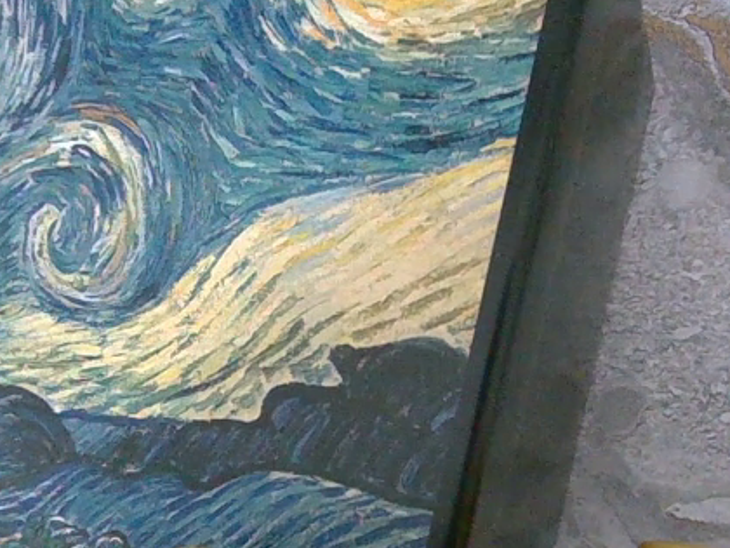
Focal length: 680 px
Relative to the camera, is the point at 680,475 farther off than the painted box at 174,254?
Yes
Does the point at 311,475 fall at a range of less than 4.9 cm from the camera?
No
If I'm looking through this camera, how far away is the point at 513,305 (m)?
Roughly 0.087 m
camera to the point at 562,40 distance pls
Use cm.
Roughly 8.8 cm
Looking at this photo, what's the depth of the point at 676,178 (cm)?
Roughly 15.4 cm
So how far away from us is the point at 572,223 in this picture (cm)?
Roughly 16.3 cm
